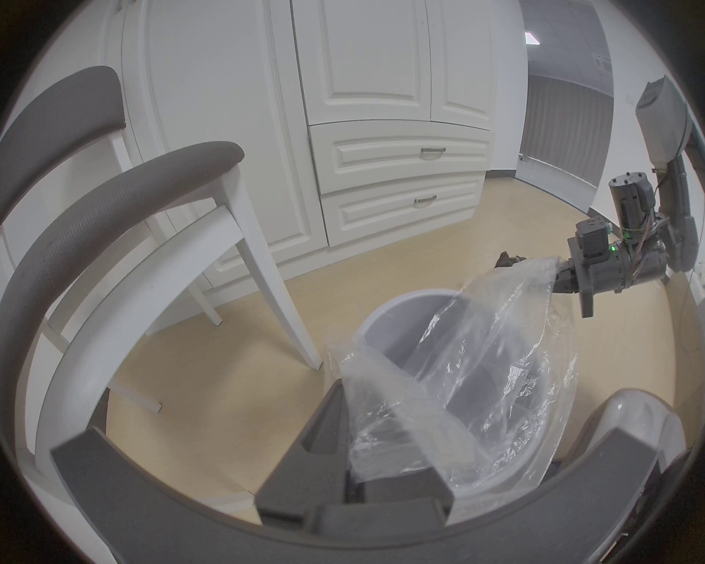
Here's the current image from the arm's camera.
Would you say the spot at (456,193) lies more than 100 cm from where the camera is?
[1] No
[2] Yes
-> 1
Given 100 cm, is the spot at (349,141) nearer the camera than that?
[1] No
[2] Yes
-> 2
What is the direct line distance between the spot at (403,209) and the spot at (397,250)?
[1] 16 cm
[2] 27 cm
[3] 5 cm
[4] 9 cm
-> 1
